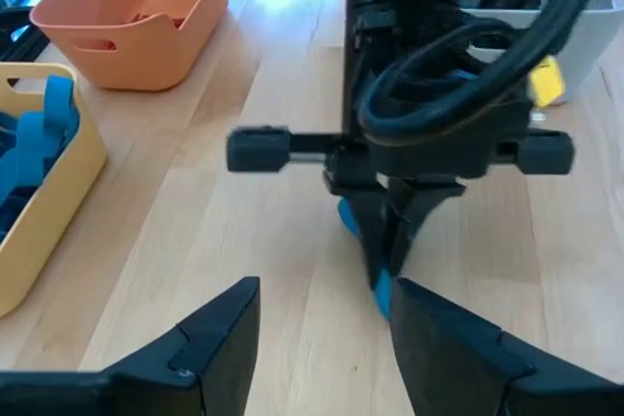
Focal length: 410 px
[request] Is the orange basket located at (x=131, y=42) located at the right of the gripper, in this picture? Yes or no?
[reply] no
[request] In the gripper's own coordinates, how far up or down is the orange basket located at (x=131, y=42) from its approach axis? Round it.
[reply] up: 9 centimeters
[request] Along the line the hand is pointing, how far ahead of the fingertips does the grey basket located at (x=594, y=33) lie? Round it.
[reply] 20 centimeters
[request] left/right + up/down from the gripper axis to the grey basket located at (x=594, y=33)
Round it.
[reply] right: 20 centimeters, then up: 9 centimeters
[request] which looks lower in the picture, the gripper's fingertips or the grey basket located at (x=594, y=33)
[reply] the gripper's fingertips
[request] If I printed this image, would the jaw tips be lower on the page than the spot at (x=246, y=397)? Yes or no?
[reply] no
